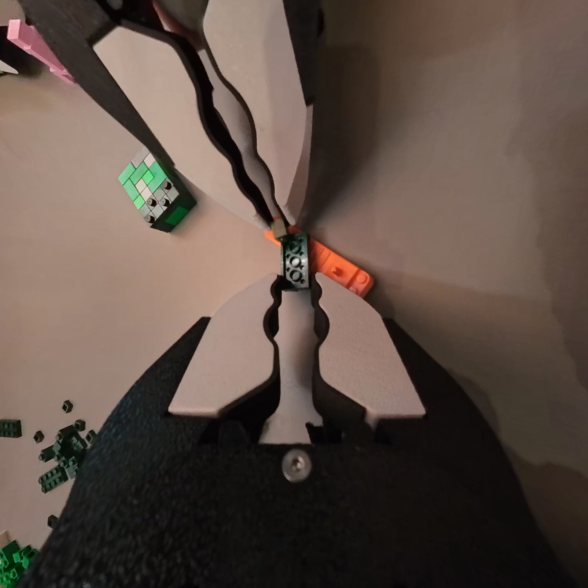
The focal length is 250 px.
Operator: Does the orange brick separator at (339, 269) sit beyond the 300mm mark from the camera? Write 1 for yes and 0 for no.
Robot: 0
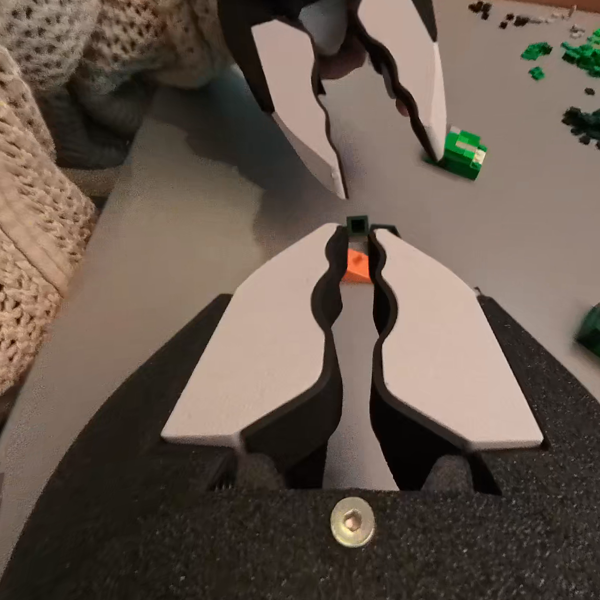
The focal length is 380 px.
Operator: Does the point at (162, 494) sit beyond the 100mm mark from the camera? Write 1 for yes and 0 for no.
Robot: 0
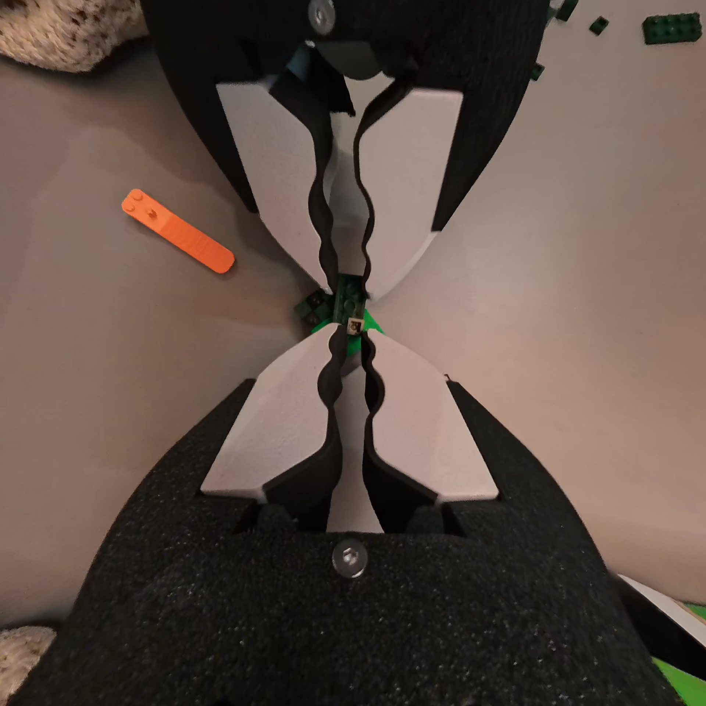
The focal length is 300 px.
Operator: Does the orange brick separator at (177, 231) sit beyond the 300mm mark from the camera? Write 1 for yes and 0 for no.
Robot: 0
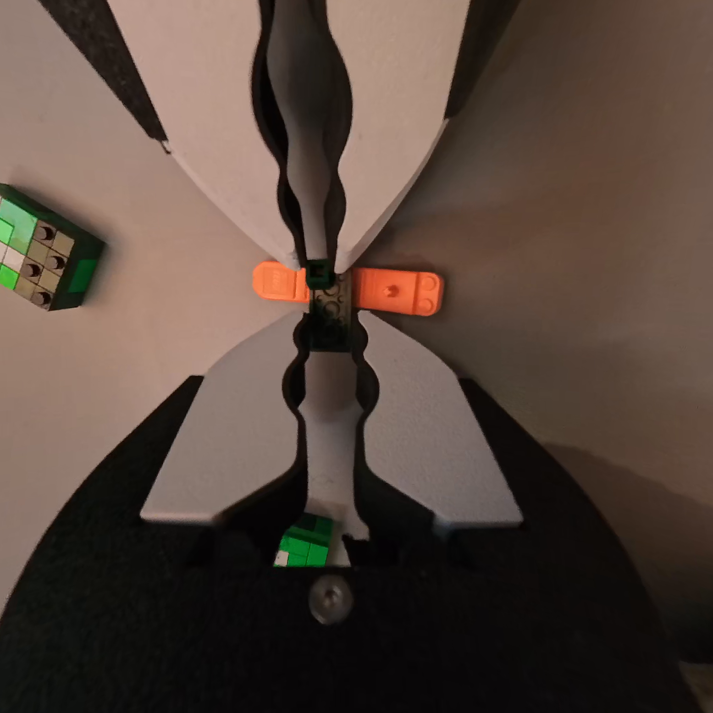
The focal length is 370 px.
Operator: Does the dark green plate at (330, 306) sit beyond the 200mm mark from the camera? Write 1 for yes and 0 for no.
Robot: 0
